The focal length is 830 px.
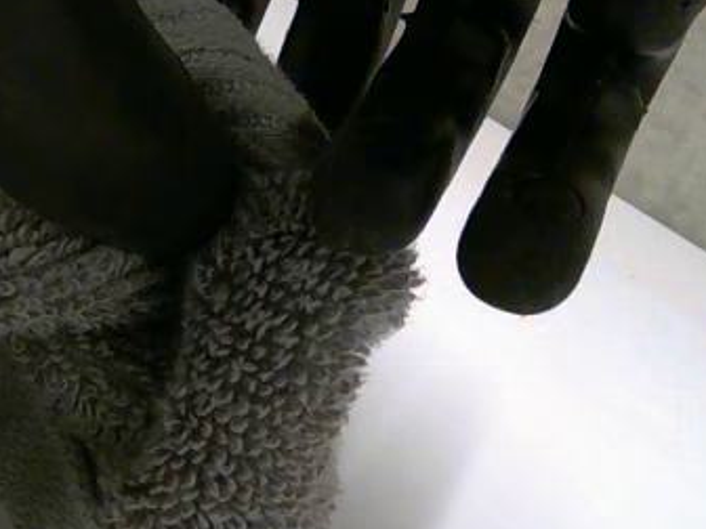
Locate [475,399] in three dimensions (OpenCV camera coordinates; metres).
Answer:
(0.054, 0.060, 0.373)

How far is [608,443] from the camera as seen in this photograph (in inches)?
15.41

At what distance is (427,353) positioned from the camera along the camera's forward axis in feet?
1.25

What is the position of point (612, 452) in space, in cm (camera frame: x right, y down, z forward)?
(11.7, 8.6, 38.8)

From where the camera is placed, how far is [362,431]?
1.078 ft

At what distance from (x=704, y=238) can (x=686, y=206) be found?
25 millimetres

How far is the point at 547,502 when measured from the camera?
0.35 m

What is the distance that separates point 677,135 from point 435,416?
0.33 m

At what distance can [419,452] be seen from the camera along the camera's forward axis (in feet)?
1.10

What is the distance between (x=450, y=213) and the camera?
472 millimetres

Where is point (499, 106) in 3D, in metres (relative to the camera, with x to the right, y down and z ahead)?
(0.103, -0.113, 0.617)

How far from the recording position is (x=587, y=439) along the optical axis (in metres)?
0.39

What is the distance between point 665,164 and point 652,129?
2.6 centimetres

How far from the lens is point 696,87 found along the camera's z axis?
1.882ft

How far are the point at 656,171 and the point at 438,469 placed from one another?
13.63 inches

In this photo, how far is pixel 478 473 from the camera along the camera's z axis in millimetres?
341
